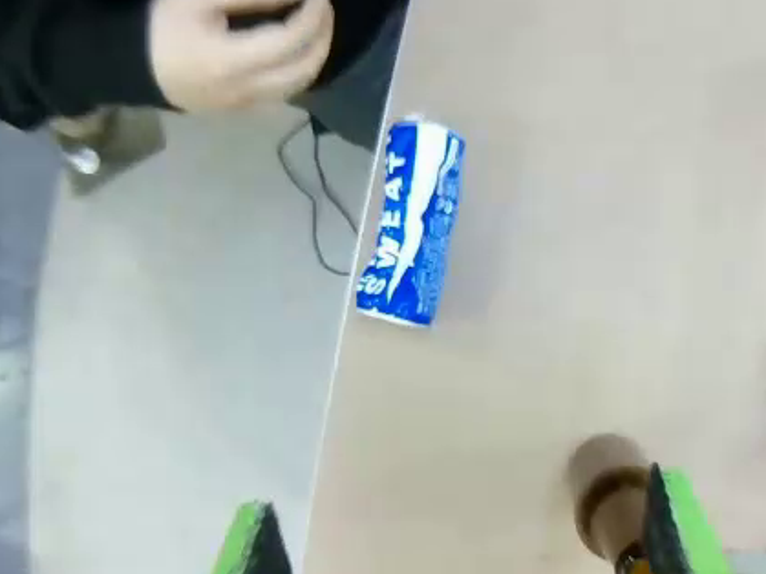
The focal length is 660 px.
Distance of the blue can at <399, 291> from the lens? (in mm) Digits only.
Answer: 402
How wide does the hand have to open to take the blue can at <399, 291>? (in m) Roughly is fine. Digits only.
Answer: 0.04
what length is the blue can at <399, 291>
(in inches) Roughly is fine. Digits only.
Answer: 5
